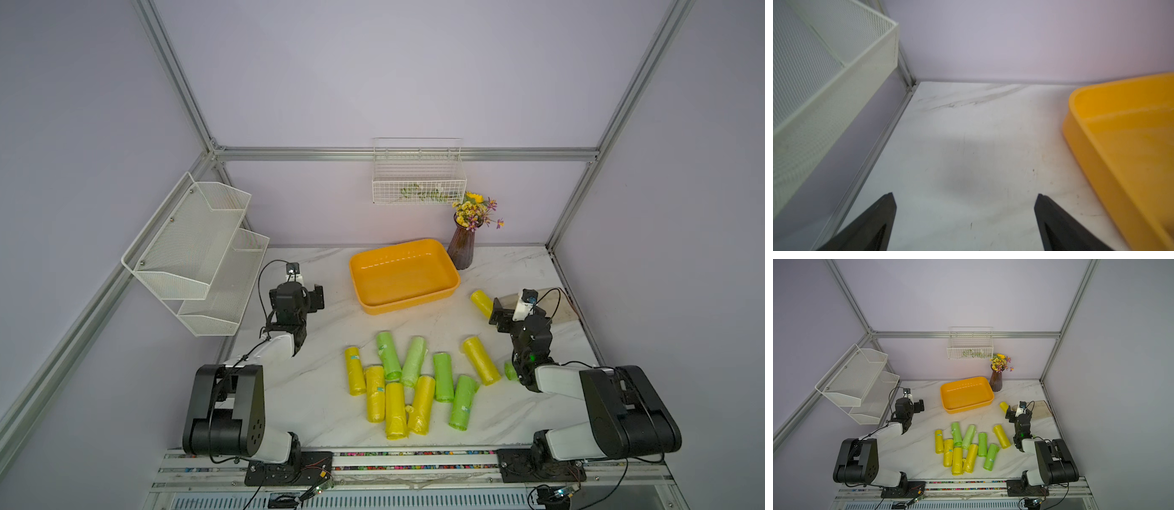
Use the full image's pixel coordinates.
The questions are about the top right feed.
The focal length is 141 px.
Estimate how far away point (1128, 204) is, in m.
0.15
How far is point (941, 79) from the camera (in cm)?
41.9
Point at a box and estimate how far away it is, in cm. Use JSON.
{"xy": [1119, 151], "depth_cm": 23.8}
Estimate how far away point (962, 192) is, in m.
0.23
